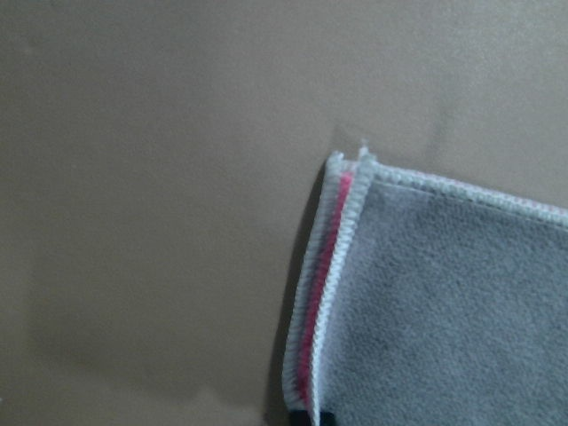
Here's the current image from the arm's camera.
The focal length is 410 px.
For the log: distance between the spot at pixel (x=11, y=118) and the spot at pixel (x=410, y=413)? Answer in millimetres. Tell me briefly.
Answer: ~185 mm
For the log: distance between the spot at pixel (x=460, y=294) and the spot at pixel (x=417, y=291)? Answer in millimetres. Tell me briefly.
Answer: ~18 mm
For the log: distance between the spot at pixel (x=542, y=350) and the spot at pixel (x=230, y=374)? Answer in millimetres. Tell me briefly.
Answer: ~126 mm
